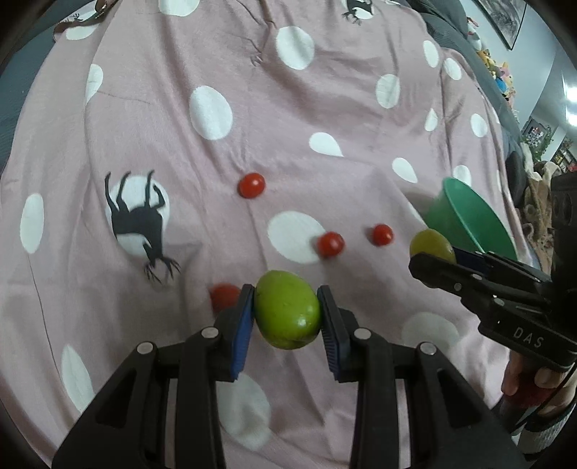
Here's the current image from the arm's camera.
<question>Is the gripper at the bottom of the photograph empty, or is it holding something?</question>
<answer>It is holding something between its jaws.</answer>
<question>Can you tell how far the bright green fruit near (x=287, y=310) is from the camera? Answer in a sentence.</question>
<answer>I'd estimate 9 centimetres.</answer>
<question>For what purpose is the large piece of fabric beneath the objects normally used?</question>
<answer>Covering a bed</answer>
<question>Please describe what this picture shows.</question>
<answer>A black gripper holds a round green fruit above a pale pinkish fabric with white spots and dark deer-like figures, on which several small red round items lie, while a second black gripper and a green container are visible on the right.</answer>
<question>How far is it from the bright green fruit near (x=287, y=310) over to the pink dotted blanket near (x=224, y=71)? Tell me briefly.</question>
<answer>approx 29 centimetres</answer>
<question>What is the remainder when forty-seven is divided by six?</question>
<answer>Five</answer>
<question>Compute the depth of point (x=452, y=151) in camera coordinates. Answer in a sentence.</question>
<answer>It's about 43 centimetres away.</answer>
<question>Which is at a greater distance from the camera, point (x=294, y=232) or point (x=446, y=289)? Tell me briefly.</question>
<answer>Probably point (x=294, y=232).</answer>
